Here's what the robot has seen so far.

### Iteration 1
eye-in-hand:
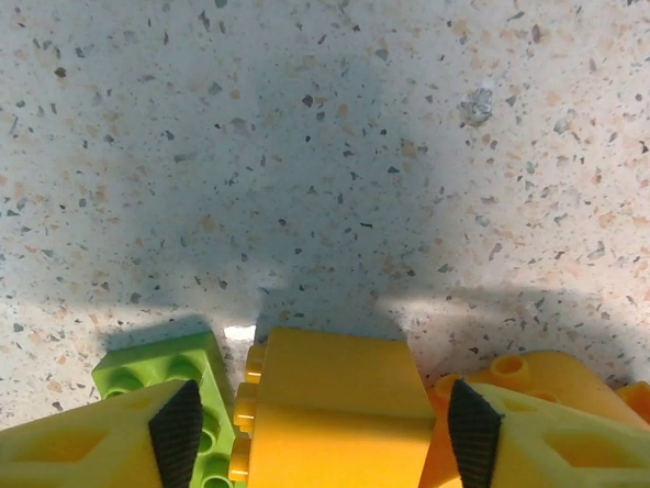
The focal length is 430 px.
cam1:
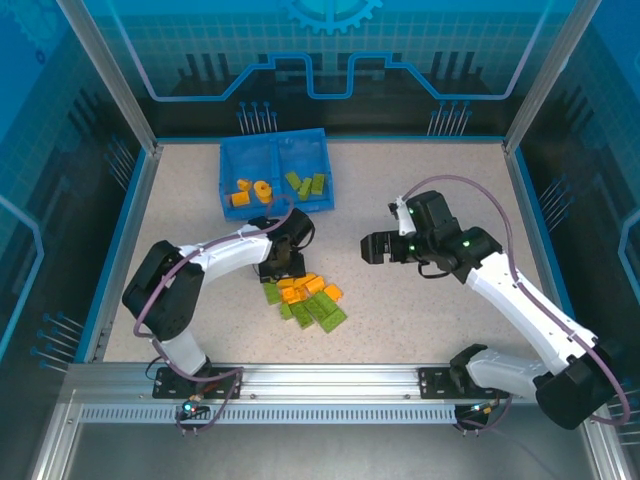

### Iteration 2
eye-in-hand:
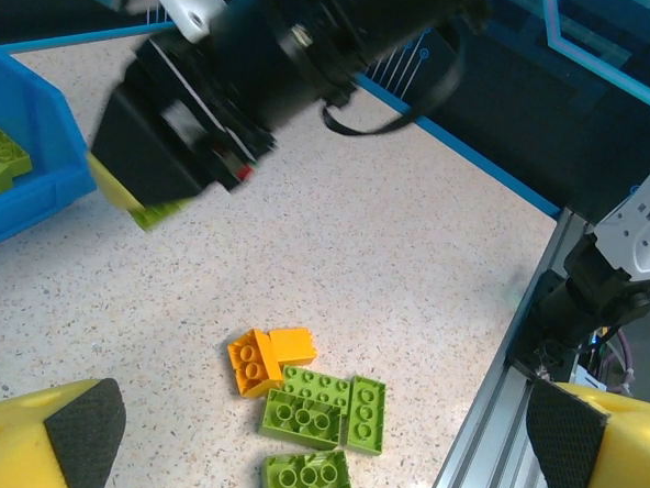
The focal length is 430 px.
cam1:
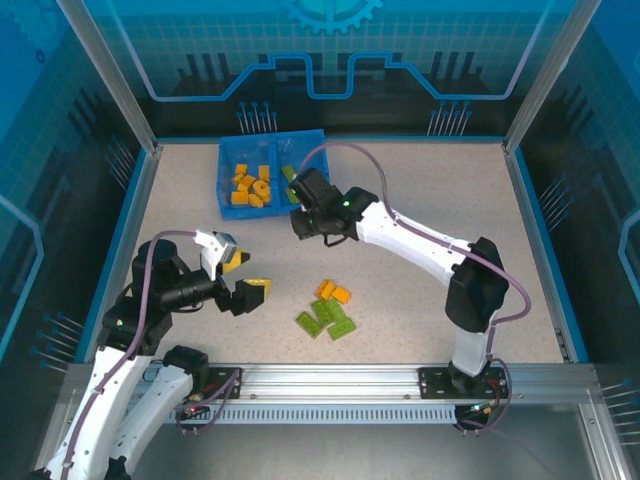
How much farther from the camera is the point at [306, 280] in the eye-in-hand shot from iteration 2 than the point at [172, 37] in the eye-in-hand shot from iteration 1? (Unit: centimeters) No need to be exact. 37 cm
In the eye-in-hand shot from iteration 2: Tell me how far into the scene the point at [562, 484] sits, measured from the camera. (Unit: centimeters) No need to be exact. 8 cm
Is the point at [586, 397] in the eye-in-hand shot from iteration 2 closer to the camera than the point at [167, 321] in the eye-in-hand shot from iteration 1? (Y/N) Y
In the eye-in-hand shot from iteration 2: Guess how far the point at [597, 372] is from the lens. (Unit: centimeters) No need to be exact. 51 cm
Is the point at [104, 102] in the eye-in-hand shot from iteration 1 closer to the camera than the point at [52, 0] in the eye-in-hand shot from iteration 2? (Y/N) Y
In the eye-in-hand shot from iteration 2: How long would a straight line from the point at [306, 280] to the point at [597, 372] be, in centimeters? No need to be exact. 37 cm
